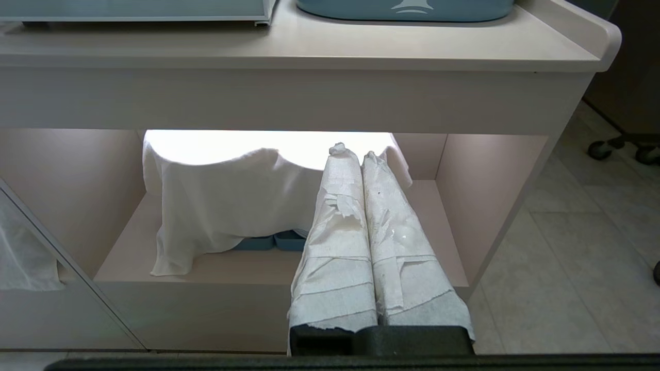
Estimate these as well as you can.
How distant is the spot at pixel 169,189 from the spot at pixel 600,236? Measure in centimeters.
157.1 cm
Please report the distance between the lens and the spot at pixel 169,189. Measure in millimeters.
660 mm
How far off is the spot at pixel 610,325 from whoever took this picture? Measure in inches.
43.4 in
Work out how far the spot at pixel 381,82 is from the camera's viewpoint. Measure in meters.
0.397 m
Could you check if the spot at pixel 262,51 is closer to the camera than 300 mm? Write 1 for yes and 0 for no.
0
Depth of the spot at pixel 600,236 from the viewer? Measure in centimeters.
134.1 cm
